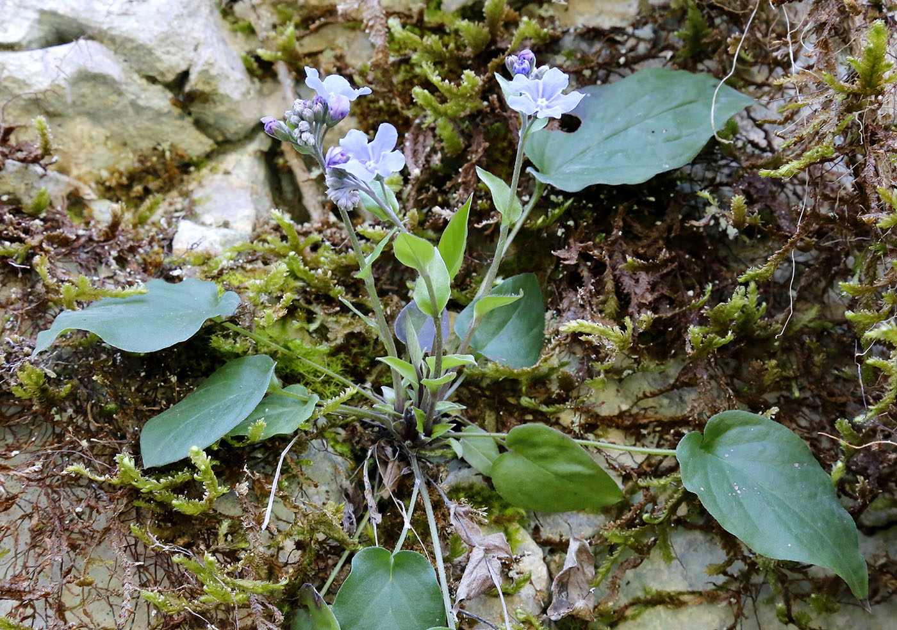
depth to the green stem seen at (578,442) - 9 inches
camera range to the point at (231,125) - 12 inches
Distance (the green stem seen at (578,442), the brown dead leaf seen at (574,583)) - 2 inches
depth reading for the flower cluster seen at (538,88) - 8 inches
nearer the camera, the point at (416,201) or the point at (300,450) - The point at (300,450)
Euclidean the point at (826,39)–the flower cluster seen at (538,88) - 4 inches
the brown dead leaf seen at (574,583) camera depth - 9 inches
